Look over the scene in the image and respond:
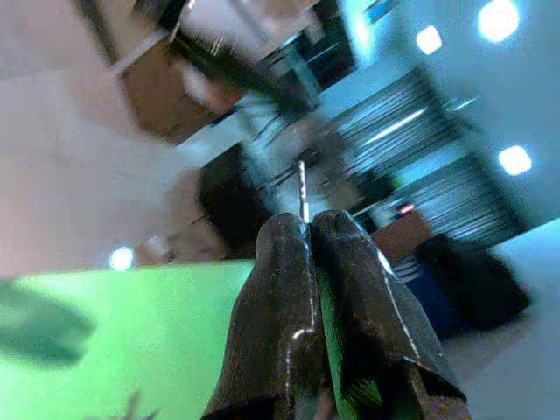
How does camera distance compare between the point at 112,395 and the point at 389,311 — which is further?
the point at 112,395

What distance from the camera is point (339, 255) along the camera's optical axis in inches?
2.87

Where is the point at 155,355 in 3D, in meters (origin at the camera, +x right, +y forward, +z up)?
(-0.143, 0.404, -0.175)

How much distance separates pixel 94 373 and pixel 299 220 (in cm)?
34.3

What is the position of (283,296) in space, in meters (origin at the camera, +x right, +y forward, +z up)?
(0.001, 0.062, -0.016)

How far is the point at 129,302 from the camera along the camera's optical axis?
40.7cm

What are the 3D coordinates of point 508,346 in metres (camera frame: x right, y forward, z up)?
(0.558, 0.843, -0.345)

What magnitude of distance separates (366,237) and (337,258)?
1.1cm

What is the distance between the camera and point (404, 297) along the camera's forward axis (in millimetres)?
64

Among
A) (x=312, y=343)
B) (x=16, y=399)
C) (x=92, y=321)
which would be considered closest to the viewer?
(x=312, y=343)

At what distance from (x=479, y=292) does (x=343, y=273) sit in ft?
3.590

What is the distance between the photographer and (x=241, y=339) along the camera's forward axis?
0.058 metres

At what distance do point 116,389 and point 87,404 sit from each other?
33mm

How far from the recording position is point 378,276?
0.218 ft

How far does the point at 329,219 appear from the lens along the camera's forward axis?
89 millimetres

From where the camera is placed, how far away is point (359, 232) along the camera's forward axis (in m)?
0.082

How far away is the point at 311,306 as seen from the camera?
0.201 ft

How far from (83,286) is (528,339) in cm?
96.2

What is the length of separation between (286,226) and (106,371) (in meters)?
0.351

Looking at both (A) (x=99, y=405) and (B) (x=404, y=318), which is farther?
(A) (x=99, y=405)

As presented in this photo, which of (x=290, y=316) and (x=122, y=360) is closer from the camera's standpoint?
(x=290, y=316)

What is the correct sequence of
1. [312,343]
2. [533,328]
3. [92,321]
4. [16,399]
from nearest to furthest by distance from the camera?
[312,343] < [16,399] < [92,321] < [533,328]

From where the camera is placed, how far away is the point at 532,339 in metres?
0.824
